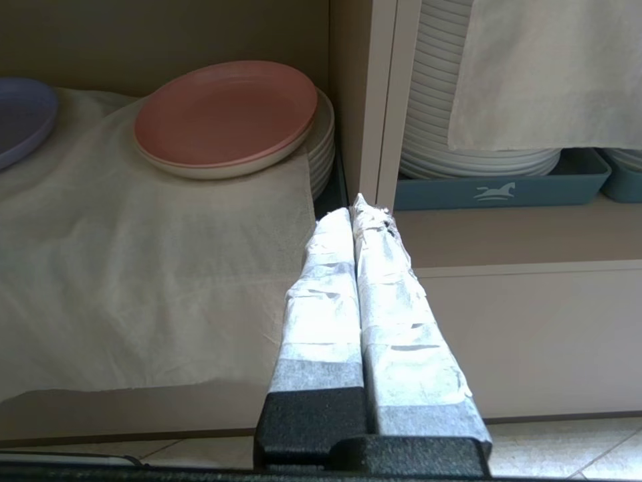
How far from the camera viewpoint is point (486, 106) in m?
0.390

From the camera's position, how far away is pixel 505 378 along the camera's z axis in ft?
1.810

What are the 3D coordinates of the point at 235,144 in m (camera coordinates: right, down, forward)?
(-0.082, -0.094, 0.418)

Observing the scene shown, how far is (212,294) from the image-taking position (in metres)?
0.410

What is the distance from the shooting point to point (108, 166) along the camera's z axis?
0.415 meters

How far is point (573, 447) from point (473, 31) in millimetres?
624

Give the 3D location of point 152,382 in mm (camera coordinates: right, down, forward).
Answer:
(-183, 155, 465)

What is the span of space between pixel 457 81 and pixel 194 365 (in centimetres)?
38.0

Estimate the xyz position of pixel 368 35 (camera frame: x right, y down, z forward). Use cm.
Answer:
(3.0, -12.9, 26.7)

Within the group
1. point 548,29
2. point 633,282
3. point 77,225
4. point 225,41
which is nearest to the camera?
point 548,29

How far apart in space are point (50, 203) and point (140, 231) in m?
0.093

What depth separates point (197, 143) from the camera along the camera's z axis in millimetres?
427

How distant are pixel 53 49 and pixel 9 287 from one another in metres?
0.348

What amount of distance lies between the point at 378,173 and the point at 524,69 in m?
0.169

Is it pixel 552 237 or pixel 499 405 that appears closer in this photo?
pixel 552 237

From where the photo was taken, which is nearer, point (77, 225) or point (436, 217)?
point (77, 225)

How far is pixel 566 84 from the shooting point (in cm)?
38.0

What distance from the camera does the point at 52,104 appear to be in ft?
1.615

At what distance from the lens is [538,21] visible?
34.6 centimetres

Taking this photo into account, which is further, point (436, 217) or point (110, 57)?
point (110, 57)

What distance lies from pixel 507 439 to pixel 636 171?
433mm

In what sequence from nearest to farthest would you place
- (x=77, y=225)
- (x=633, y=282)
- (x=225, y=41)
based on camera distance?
(x=77, y=225) → (x=633, y=282) → (x=225, y=41)

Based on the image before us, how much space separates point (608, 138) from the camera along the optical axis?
424 millimetres
